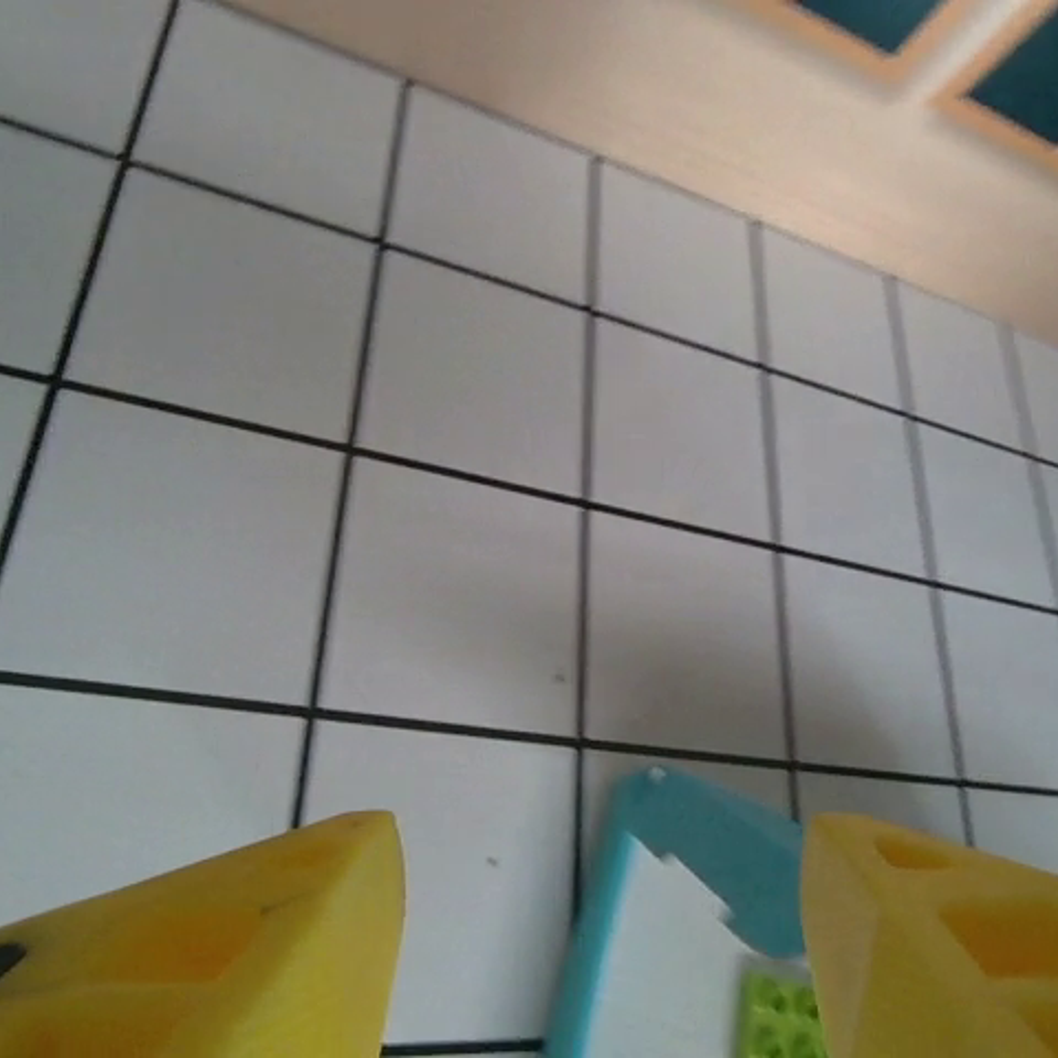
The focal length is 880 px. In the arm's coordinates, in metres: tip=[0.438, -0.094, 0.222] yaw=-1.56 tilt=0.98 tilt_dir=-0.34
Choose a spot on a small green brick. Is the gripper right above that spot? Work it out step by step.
Small green brick: pixel (779, 1023)
Spot straight below the gripper: (274, 903)
Offset right in the picture ≈ 0.181 m
Offset up in the picture ≈ -0.037 m
Picture right, in the arm's axes = (cos(yaw), sin(yaw)) = (cos(-1.56), sin(-1.56)) = (0.011, -1.000)
Picture up, in the arm's axes = (-sin(yaw), cos(yaw)) = (1.000, 0.011)
Move = offset right × picture right + offset up × picture up = 0.181 × (0.011, -1.000) + (-0.037) × (1.000, 0.011) = (-0.035, -0.181) m
Target = tip + move = (0.438, -0.094) + (-0.035, -0.181) = (0.403, -0.275) m
Distance to move = √((-0.035)² + (-0.181)²) = 0.184 m
Lined up (within 0.02 m)? 0.184 ≥ 0.02, so no
